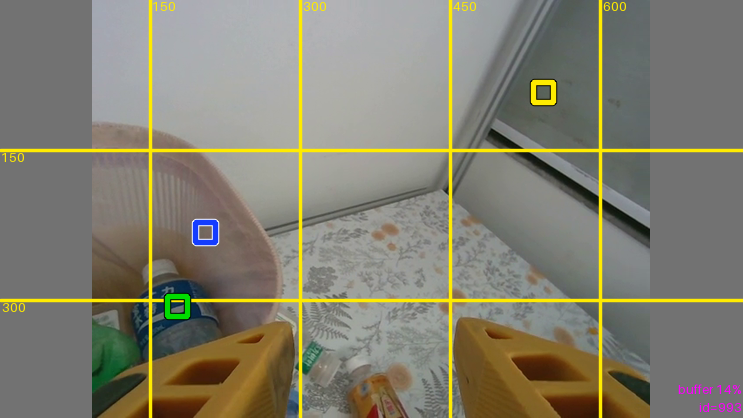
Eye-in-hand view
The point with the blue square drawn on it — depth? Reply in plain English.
The point with the blue square drawn on it sits 301 mm from the camera.
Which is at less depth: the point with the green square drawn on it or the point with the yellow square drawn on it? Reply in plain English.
Of the point with the green square drawn on it and the point with the yellow square drawn on it, nearest the camera position is the point with the green square drawn on it.
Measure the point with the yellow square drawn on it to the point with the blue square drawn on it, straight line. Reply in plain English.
Between the point with the yellow square drawn on it and the point with the blue square drawn on it, the distance is 812 mm.
